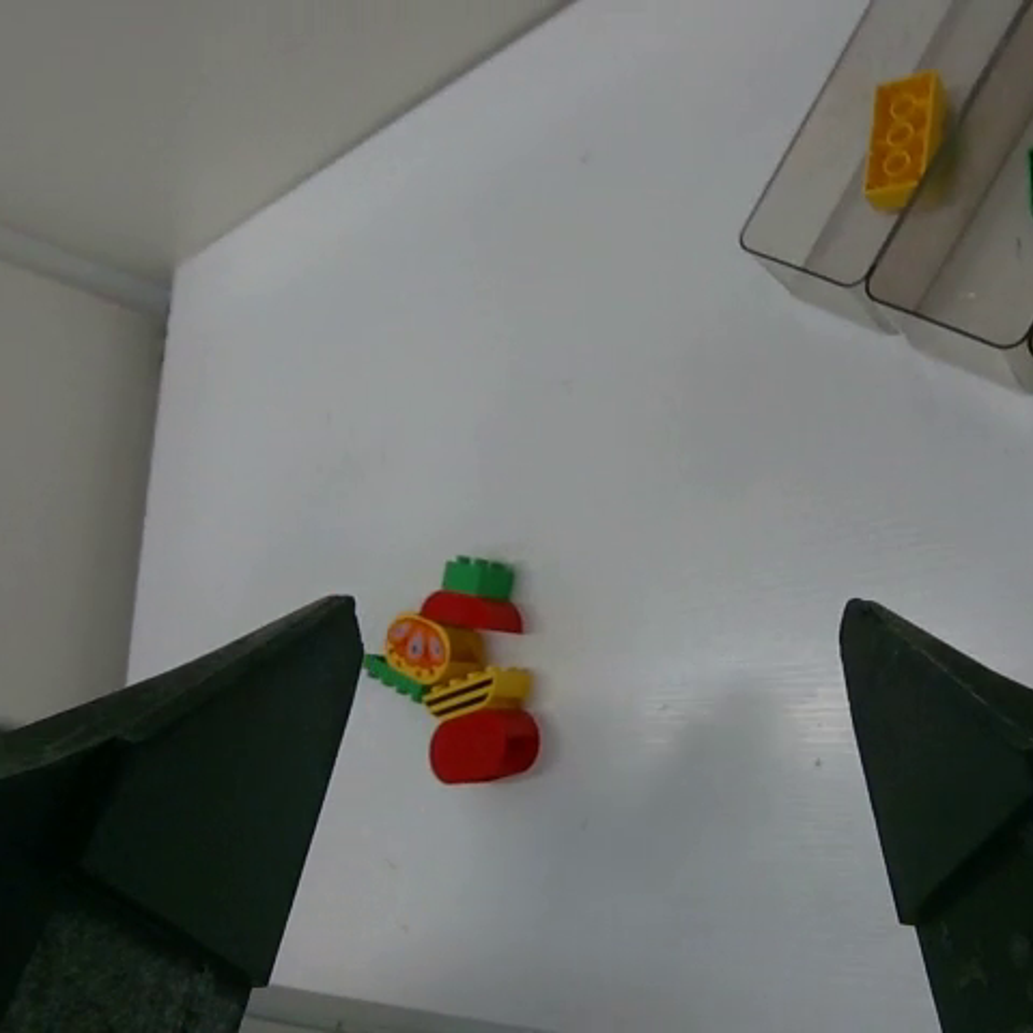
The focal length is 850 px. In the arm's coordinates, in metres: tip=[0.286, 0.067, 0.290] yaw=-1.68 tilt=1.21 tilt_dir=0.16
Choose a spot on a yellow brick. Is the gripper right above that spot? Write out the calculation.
Yellow brick: pixel (909, 106)
Where the gripper would land: (995, 687)
Error right in the image ≈ -0.008 m
Error up in the image ≈ 0.293 m
Image right, in the arm's axes = (cos(yaw), sin(yaw)) = (cos(-1.68), sin(-1.68)) = (-0.109, -0.994)
Image up, in the arm's axes = (-sin(yaw), cos(yaw)) = (0.994, -0.109)
Move = error right * image right + error up * image up = -0.008 * (-0.109, -0.994) + 0.293 * (0.994, -0.109) = (0.292, -0.024) m
New position = tip + move = (0.286, 0.067) + (0.292, -0.024) = (0.578, 0.043) m
Length of the move = sqrt(0.292^2 + (-0.024)^2) = 0.293 m
Lined up (within 0.02 m)? 0.293 >= 0.02, so no
